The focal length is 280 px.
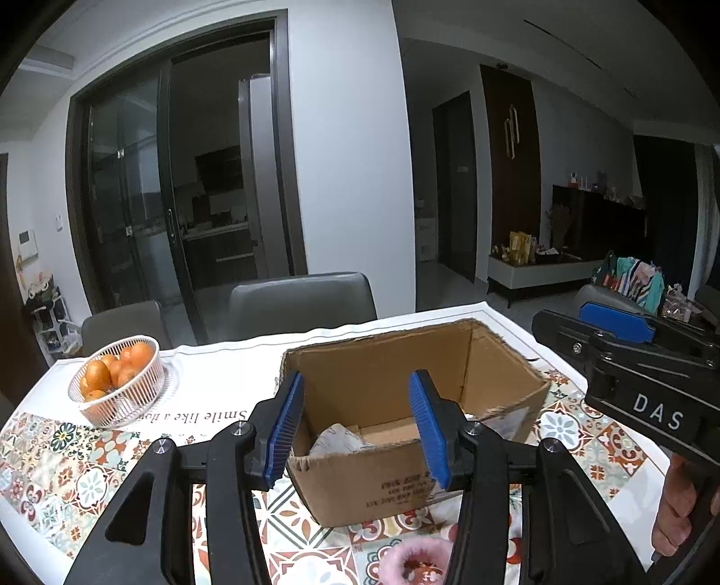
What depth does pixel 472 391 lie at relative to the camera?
33.5 centimetres

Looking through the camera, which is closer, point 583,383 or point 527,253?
point 583,383

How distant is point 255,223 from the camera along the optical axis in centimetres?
148.8

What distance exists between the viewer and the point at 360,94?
108.2 cm

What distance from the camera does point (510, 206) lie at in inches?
86.48

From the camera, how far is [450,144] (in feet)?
8.77

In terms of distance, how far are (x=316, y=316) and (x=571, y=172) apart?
128.75 inches

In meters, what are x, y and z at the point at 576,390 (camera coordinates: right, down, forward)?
(0.378, 0.146, 0.348)

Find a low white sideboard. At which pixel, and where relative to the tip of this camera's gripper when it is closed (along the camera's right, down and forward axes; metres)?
(540, 269), offset (1.623, -0.360, 1.917)

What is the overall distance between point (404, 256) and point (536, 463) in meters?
1.45

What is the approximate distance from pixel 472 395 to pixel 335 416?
0.18 m

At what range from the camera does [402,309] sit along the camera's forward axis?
1584 millimetres

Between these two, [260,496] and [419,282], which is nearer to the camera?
[260,496]

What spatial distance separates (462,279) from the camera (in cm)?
295.8

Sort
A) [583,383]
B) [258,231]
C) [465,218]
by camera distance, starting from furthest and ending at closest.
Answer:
[465,218]
[258,231]
[583,383]

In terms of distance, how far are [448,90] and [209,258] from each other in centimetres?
346.2

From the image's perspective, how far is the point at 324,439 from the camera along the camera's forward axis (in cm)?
28.2

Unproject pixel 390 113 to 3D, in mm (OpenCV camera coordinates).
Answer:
(171, -970, 1143)
